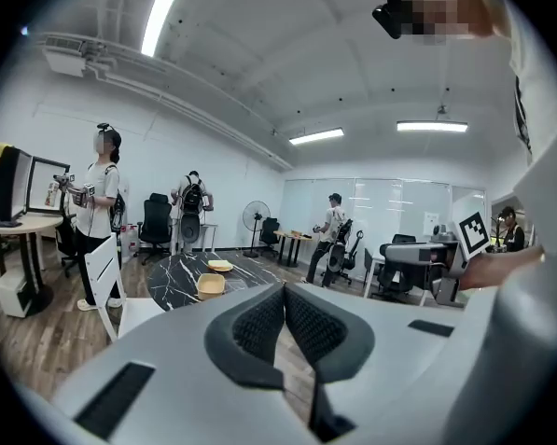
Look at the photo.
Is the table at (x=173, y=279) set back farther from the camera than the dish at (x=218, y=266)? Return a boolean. False
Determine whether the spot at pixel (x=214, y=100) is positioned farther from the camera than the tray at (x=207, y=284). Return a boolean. True
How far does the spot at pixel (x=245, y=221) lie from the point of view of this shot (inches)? It's 136.7 in away.
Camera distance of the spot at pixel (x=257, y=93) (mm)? It's roughly 2449 mm from the lens.
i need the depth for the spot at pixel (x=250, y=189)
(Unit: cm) I'd estimate 376.8 cm.
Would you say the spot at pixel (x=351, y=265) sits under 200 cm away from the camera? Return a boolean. False
